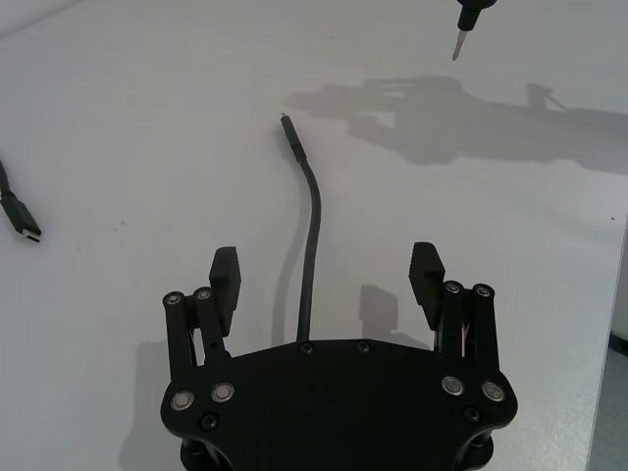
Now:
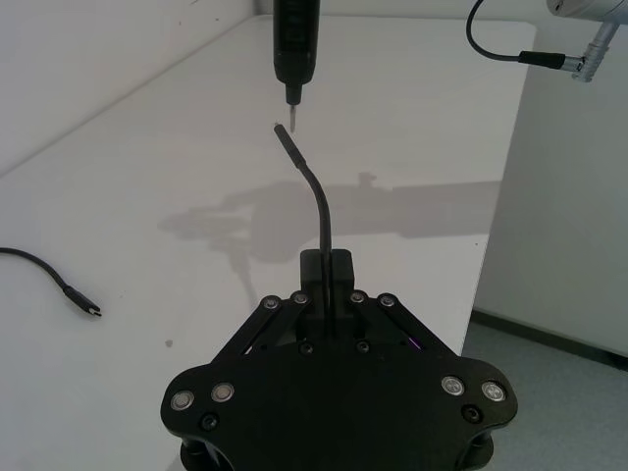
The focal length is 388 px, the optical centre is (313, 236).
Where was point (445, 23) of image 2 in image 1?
out of view
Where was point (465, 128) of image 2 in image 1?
[584, 55]
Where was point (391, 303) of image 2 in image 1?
on the gripper
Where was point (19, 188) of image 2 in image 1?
out of view
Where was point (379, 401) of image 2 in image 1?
on the gripper
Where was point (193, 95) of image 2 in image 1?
out of view
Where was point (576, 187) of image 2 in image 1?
out of view
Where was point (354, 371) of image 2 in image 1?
on the gripper
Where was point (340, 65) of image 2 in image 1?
out of view
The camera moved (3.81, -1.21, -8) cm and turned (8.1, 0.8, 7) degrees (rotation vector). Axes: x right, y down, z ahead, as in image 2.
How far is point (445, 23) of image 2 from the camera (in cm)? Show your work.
Same point in image 1: out of view, so can't triangulate
Depth ≈ 69.1 cm
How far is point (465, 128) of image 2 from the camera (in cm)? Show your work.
Same point in image 1: (584, 55)
Lens distortion: small
Without the rotation = (584, 55) rotated by (-8.1, -0.8, -7) degrees = (542, 91)
Disparity in x = 542 − 465 = 77 px
Pixels from centre = 542 − 313 = 229 px
Depth = (focal length × move right − pixels from centre × move ahead) / disparity = (388 × 3.81 − 229 × (-8)) / 77 = (1478.28 − (-1832)) / 77 = 3310.28 / 77 = 43.0 cm
